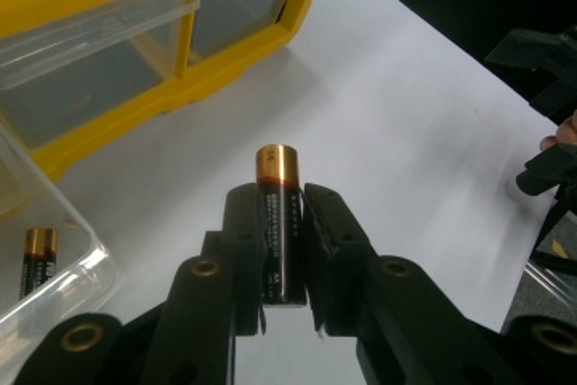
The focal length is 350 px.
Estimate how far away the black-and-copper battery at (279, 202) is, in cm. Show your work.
Physical size ≈ 4.2 cm
Opposite edges: (277, 144), (284, 305)
Size in pixels = sqrt((284 - 277)^2 + (305 - 144)^2) = 161 px
Depth = focal length * physical size / size in pixels = 350 * 4.2 / 161 = 9.1 cm
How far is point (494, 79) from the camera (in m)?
0.41
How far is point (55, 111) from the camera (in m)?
0.19
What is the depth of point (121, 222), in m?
0.22
